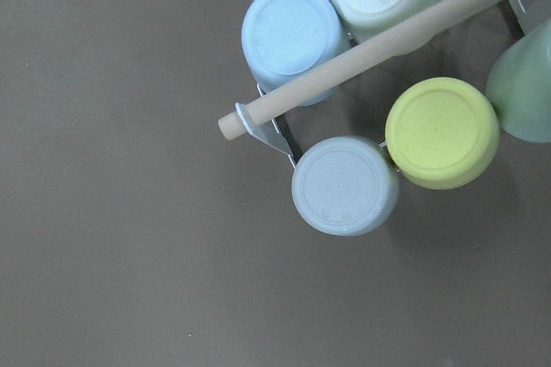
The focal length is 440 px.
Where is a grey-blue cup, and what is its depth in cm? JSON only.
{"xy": [345, 186], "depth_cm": 25.5}
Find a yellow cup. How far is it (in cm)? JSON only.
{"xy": [443, 134], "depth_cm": 24.3}
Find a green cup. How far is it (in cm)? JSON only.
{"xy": [541, 82], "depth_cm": 24.1}
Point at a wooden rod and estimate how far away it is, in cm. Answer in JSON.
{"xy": [360, 64], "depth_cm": 23.5}
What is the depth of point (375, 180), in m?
0.251
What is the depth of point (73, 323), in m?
0.473
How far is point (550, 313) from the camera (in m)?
0.390
